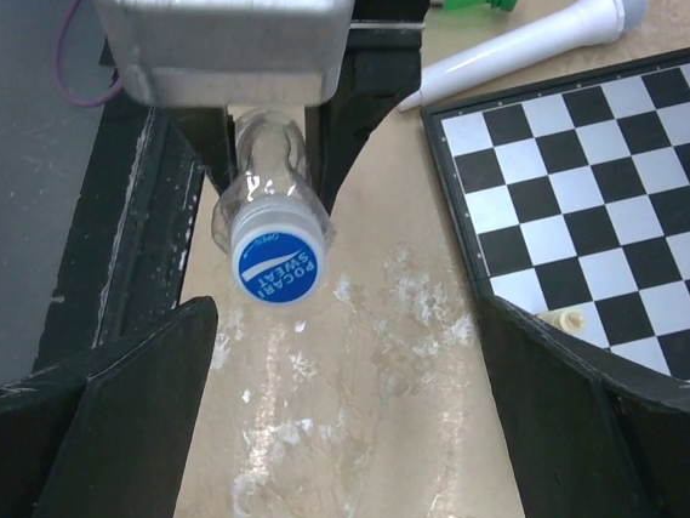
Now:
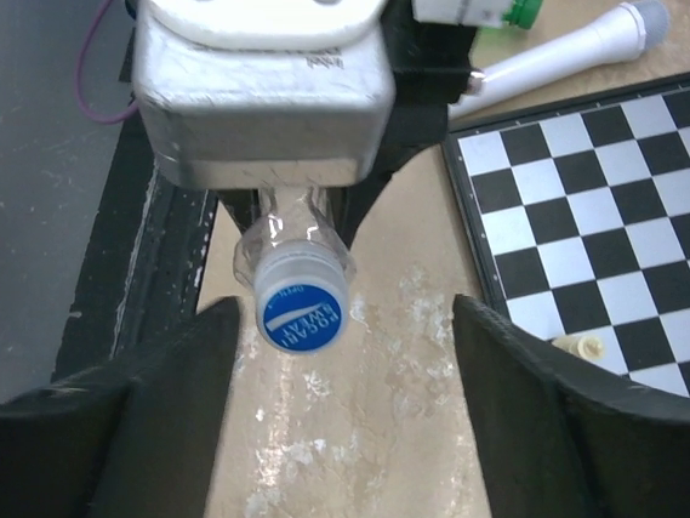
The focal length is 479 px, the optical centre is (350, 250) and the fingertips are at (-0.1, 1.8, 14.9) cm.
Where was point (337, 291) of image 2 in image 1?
[314, 242]
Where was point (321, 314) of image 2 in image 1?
[297, 263]
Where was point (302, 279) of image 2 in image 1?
[278, 227]
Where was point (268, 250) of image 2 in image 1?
[245, 205]
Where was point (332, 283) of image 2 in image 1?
[309, 232]
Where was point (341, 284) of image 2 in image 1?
[318, 237]
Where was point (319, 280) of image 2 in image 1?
[295, 229]
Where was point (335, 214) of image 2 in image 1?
[314, 178]
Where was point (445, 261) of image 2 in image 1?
[429, 241]
